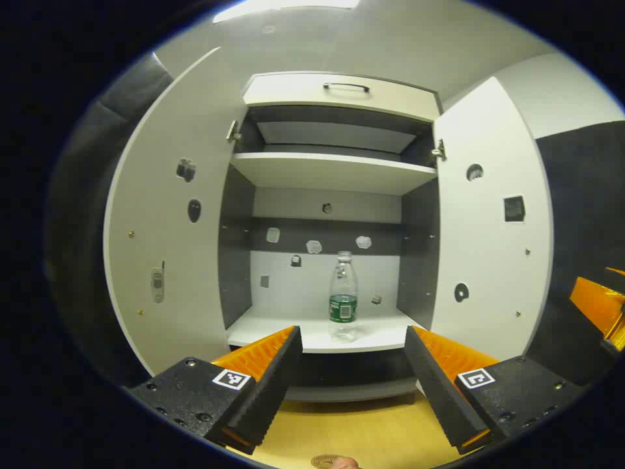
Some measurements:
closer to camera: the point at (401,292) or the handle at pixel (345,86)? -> the handle at pixel (345,86)
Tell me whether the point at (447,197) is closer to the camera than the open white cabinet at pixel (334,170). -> yep
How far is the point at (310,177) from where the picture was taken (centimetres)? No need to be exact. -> around 52 centimetres
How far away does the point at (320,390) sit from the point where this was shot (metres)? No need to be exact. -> around 0.38 metres
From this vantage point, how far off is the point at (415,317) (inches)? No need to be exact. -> around 18 inches
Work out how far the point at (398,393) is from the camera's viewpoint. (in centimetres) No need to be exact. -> around 33 centimetres
